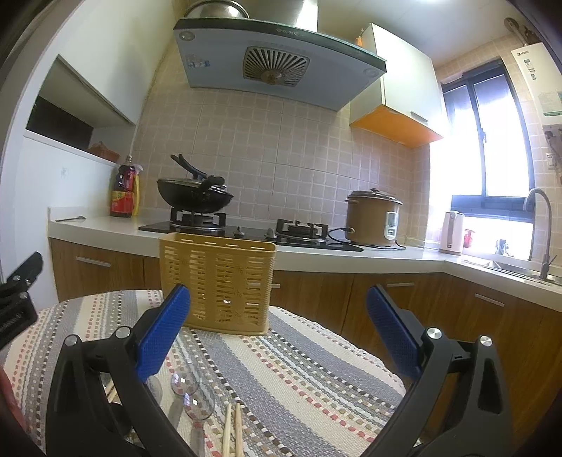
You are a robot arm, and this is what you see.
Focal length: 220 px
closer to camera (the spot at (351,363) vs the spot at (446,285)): The spot at (351,363)
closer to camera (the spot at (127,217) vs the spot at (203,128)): The spot at (127,217)
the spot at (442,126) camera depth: 94cm
